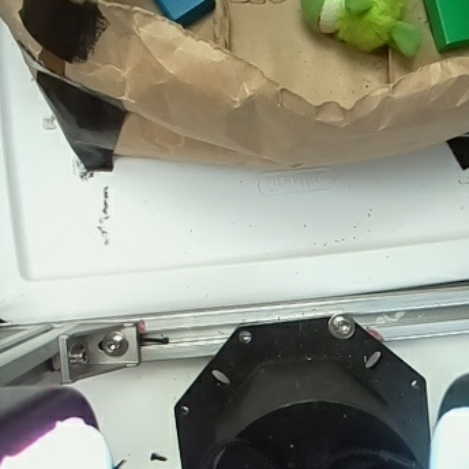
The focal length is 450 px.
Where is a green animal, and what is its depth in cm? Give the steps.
Position in the image: (357, 7)
Edge pixels: (301, 2), (404, 15)
Apparent size = √((404 − 301)² + (15 − 2)²) = 104 px
Real size ≈ 6.3 cm
Depth = focal length × real size ÷ apparent size = 450 × 6.3 ÷ 104 = 27.3 cm
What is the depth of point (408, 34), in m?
0.259
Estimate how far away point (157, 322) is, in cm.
30.9
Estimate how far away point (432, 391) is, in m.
0.303
